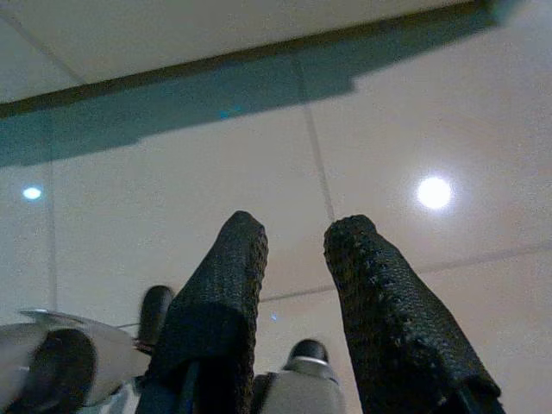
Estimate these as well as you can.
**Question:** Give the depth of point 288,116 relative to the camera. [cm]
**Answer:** 73.7

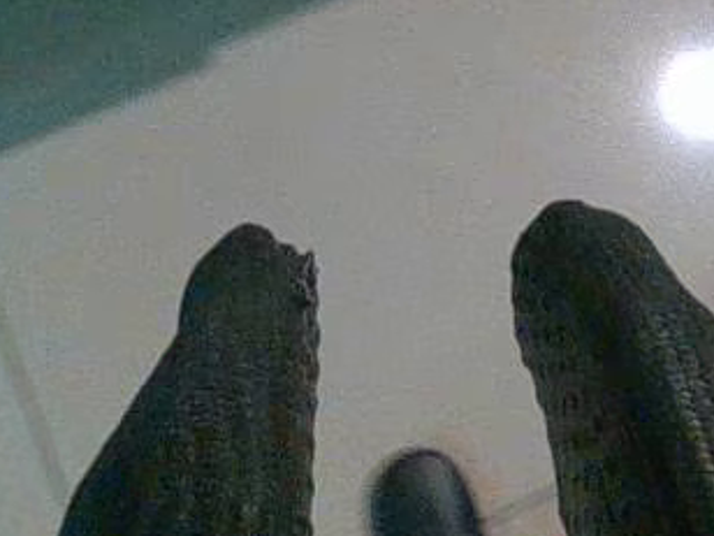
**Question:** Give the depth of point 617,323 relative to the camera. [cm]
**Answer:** 7.6

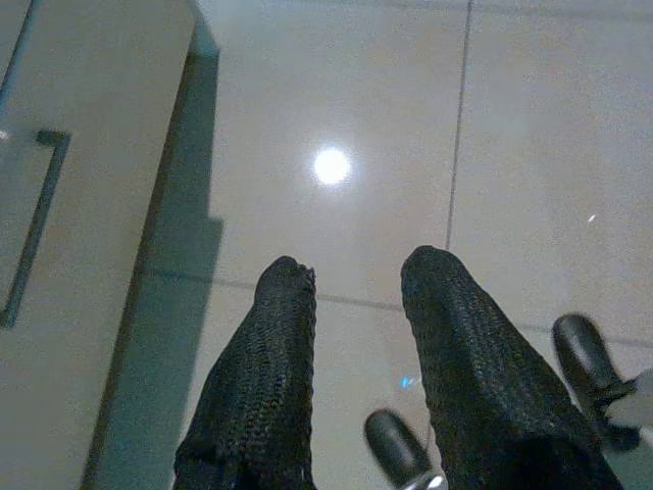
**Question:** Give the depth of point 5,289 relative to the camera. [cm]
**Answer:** 36.3

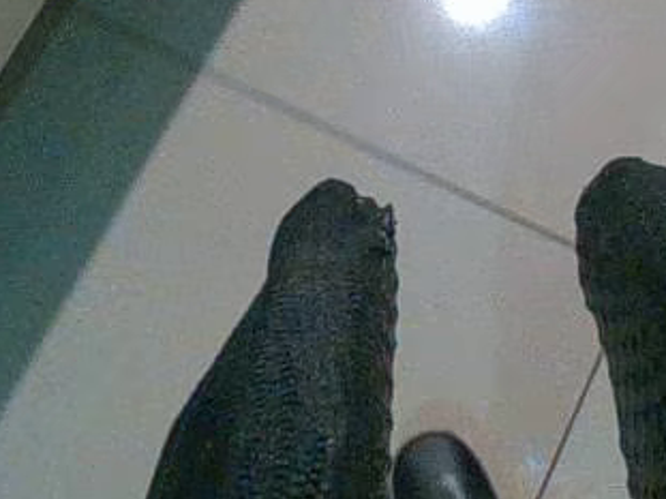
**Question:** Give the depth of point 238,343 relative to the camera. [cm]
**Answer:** 7.5

